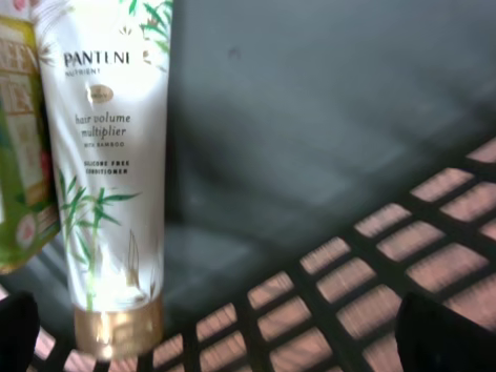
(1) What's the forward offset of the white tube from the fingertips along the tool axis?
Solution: roughly 3.8 inches
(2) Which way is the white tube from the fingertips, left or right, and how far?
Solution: 1.9 inches to the left
